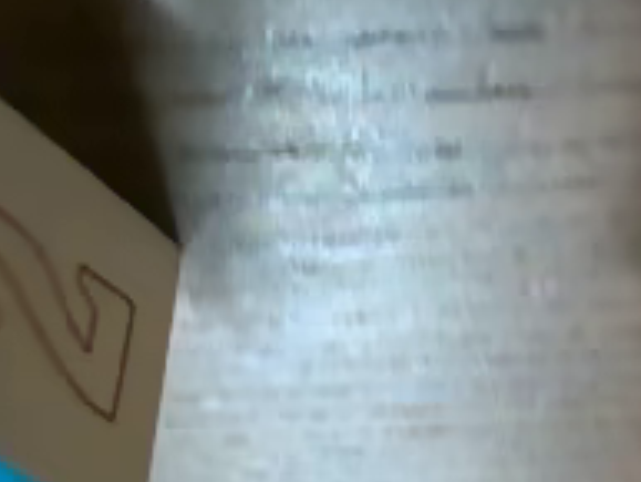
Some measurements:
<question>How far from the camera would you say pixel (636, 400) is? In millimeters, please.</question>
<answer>approx. 115 millimeters</answer>
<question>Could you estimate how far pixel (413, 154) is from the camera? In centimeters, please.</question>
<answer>approx. 9.2 centimeters</answer>
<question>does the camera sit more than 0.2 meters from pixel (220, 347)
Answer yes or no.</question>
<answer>no</answer>
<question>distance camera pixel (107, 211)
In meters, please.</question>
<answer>approx. 0.093 meters</answer>
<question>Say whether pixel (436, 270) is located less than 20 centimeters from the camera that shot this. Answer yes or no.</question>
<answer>yes</answer>
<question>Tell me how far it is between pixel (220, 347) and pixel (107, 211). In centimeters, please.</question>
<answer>approx. 2.3 centimeters</answer>
